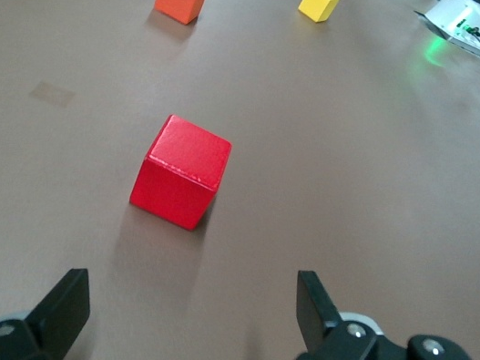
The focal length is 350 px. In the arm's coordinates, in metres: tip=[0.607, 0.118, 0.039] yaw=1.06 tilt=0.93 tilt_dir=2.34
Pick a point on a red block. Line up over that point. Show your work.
Red block: pixel (181, 171)
Going straight down, the gripper lands at: (165, 318)
Gap right in the image: about -0.009 m, after correcting for the viewing angle (in raw pixels, the point is right of the landing spot)
Gap up in the image: about 0.069 m
Image right, in the arm's axes = (cos(yaw), sin(yaw)) = (cos(1.06), sin(1.06)) = (0.489, 0.872)
Image up, in the arm's axes = (-sin(yaw), cos(yaw)) = (-0.872, 0.489)
Move = gap right * image right + gap up * image up = -0.009 * (0.489, 0.872) + 0.069 * (-0.872, 0.489) = (-0.065, 0.026) m
New position = tip + move = (0.607, 0.118) + (-0.065, 0.026) = (0.542, 0.144) m
Distance to move = sqrt((-0.065)^2 + 0.026^2) = 0.070 m
Already lined up (within 0.02 m)? 0.070 >= 0.02, so no
